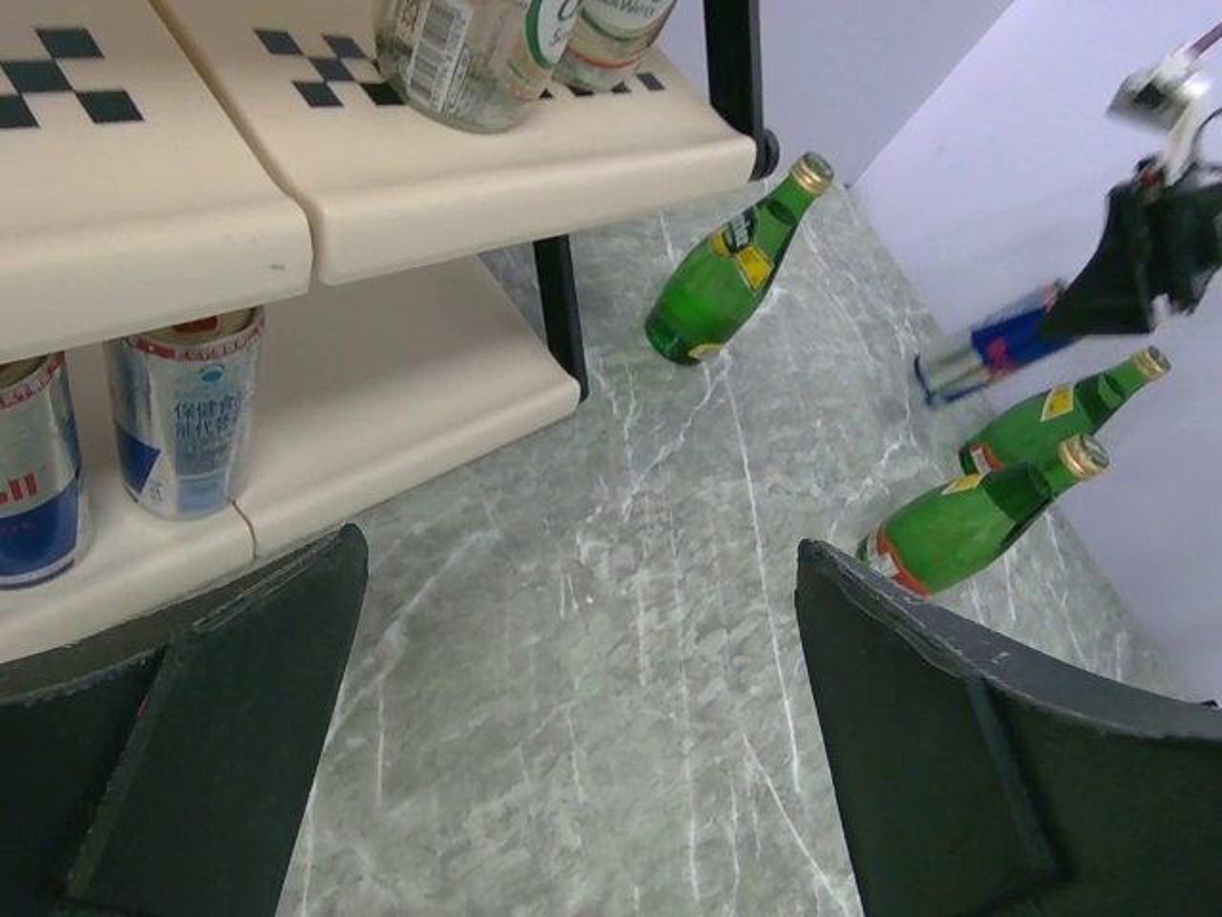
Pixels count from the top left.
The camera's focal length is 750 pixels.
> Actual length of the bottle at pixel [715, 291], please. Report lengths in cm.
I'd say 18.8 cm.
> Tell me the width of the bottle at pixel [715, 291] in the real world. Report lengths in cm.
5.6 cm
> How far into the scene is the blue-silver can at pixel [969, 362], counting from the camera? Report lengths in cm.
About 61.3 cm.
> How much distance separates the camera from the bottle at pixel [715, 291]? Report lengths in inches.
Approximately 21.7 in.
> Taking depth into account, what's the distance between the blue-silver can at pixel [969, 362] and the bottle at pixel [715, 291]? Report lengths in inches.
Best guess: 9.1 in.
